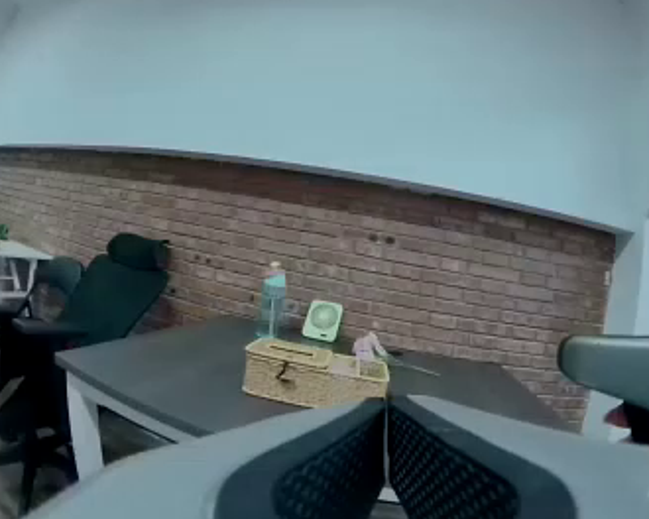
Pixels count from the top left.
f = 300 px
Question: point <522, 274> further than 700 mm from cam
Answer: yes

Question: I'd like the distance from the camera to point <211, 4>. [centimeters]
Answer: 135.6 cm

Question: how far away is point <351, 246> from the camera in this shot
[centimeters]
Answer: 125.7 cm

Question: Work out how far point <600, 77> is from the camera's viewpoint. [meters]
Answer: 0.894 m

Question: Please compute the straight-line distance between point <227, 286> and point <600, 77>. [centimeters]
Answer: 206.7 cm

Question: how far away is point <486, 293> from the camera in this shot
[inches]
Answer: 44.1 in

